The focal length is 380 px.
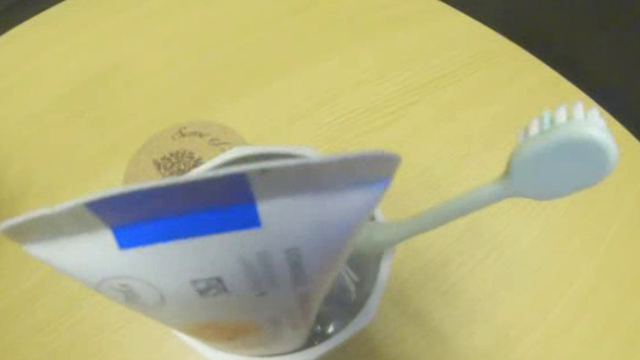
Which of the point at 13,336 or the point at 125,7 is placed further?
the point at 125,7

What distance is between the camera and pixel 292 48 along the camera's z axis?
0.342 metres

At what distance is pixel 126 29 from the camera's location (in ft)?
1.325

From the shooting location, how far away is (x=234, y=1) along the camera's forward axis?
424 millimetres

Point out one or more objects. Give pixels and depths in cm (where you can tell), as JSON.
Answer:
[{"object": "cup", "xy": [357, 317]}, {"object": "toothpaste", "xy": [203, 254]}, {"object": "round brown coaster", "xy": [185, 148], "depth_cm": 27.0}, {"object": "toothbrush", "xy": [565, 161]}]

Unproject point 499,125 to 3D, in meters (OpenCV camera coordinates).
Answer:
(0.137, -0.053, 0.270)

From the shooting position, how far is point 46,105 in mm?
323

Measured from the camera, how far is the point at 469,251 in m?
0.206

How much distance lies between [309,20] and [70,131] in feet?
0.878

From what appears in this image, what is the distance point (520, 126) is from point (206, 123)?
0.243 m

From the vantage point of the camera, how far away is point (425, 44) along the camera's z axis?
341 mm

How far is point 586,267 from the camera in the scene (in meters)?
0.192

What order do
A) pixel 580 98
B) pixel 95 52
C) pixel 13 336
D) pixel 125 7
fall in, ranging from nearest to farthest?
pixel 13 336
pixel 580 98
pixel 95 52
pixel 125 7

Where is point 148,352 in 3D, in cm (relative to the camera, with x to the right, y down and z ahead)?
(-9.8, 10.5, 17.7)

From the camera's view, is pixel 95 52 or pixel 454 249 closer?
pixel 454 249

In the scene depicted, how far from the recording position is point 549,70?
32.2cm

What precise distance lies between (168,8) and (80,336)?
17.57 inches

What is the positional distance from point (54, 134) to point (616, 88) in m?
0.577
